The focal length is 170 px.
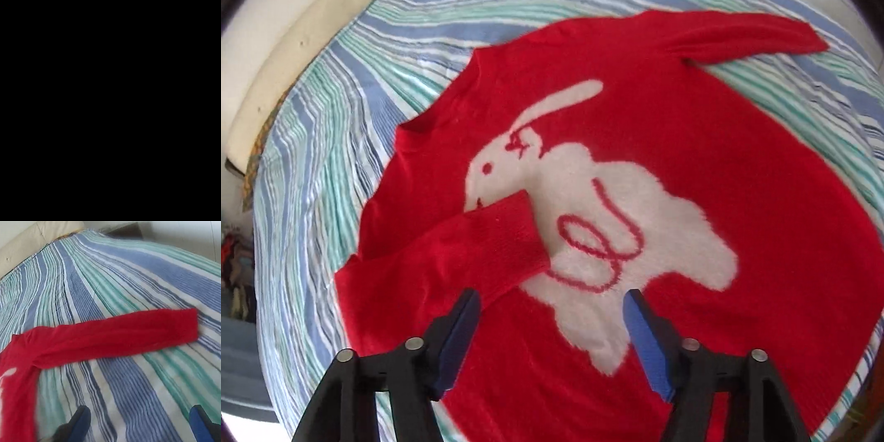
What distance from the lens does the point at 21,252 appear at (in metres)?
1.363

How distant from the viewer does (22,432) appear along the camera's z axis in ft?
0.753

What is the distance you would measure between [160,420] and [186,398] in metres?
0.036

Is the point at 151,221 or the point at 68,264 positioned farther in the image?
the point at 151,221

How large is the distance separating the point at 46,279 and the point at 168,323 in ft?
2.972

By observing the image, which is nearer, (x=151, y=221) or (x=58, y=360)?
(x=58, y=360)

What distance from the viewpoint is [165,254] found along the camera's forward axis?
38.1cm

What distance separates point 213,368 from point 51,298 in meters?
0.581

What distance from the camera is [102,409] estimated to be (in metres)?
0.204

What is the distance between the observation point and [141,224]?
167.2 cm

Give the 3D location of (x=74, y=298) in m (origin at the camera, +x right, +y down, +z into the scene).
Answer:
(-0.110, -0.101, 0.491)

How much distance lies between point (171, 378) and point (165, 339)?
64 millimetres

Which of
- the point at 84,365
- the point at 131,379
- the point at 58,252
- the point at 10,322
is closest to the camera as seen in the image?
the point at 131,379

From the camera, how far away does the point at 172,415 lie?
0.480 feet

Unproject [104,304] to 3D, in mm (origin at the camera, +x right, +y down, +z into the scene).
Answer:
(-15, -63, 390)

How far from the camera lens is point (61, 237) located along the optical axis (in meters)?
1.407

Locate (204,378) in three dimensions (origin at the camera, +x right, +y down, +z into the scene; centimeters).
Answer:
(10.3, 5.0, 16.0)

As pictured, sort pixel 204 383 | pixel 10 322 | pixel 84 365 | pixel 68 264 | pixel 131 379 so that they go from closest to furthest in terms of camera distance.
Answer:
1. pixel 204 383
2. pixel 131 379
3. pixel 84 365
4. pixel 10 322
5. pixel 68 264

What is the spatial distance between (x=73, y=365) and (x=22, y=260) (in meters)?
1.578

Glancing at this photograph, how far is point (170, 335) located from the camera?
23.4 cm

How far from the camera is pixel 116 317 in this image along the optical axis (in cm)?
31.5

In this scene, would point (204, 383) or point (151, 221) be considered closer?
point (204, 383)

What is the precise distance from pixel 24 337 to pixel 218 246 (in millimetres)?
1200
